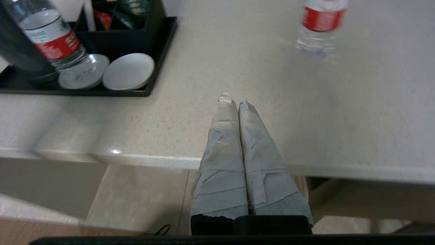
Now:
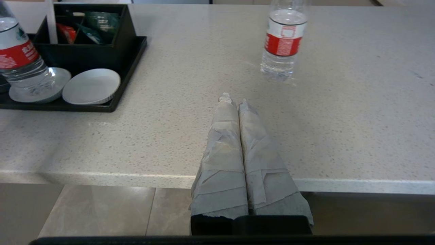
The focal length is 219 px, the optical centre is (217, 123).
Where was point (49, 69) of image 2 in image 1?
[90, 56]
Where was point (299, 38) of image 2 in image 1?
[343, 10]
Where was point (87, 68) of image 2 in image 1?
[123, 53]
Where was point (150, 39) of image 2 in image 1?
[180, 19]
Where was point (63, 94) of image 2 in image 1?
[103, 80]
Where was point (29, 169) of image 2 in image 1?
[81, 150]
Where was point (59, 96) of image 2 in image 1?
[100, 82]
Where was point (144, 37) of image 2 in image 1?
[175, 18]
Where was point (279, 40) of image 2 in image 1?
[319, 13]
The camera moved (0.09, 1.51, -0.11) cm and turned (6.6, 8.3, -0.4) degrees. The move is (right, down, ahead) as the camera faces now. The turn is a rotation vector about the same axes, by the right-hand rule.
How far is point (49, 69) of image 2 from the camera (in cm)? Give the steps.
In image 1: (90, 56)
Lens distortion: small
Corrected for the turn = (90, 56) rotated by (-6.6, -8.3, 0.4) degrees = (49, 76)
Disparity in y = 76 - 69 = 7 px, too small to triangulate
Estimated depth ≈ 42.9 cm
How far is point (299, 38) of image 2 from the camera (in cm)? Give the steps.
In image 1: (343, 10)
Lens distortion: small
Corrected for the turn = (343, 10) rotated by (-6.6, -8.3, 0.4) degrees = (300, 47)
Disparity in y = 47 - 38 = 9 px, too small to triangulate
Estimated depth ≈ 39.7 cm
